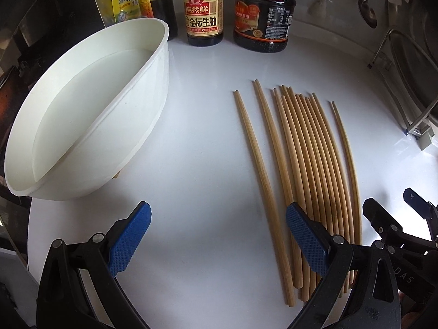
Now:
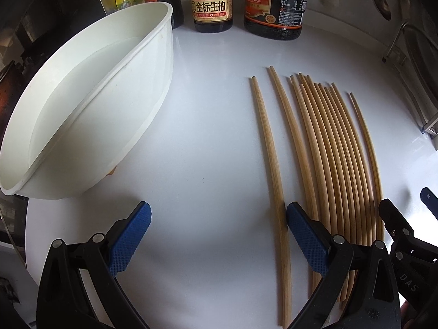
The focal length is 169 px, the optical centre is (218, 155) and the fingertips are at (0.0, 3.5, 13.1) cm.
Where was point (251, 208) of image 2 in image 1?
[240, 206]
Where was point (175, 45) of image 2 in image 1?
[170, 58]
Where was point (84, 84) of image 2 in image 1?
[87, 92]
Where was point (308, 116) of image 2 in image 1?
[287, 125]
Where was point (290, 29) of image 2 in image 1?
[276, 42]
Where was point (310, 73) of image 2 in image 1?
[292, 84]
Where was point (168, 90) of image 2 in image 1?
[165, 102]
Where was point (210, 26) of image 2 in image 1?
[202, 40]
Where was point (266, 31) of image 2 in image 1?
[254, 45]
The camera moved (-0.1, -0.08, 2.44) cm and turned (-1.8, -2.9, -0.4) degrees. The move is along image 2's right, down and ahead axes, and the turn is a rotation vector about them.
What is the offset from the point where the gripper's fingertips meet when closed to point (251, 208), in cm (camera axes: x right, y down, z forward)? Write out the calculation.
Same point in image 1: (240, 206)
Lens distortion: small
Corrected for the turn = (240, 206) rotated by (1.8, 2.9, 0.4) degrees = (248, 201)
Parallax in y = 201 - 208 = -7 px, too small to triangulate
Depth ~ 11.7 cm
Right of the camera ~ 2.4 cm
Down from the camera ~ 3.8 cm
From the fingertips = (right, down, depth) - fingertips = (2.4, 3.8, 11.7) - (0.0, 3.5, 13.1) = (2.4, 0.3, -1.4) cm
Between the fingers? maybe
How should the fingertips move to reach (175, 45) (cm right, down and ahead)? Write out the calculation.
Same point in image 1: (170, 58)
Lens distortion: too large to triangulate
Depth ~ 21.5 cm
Right of the camera ~ -6.7 cm
Down from the camera ~ -17.0 cm
From the fingertips = (right, down, depth) - fingertips = (-6.7, -17.0, 21.5) - (0.0, 3.5, 13.1) = (-6.7, -20.5, 8.4) cm
Between the fingers? no
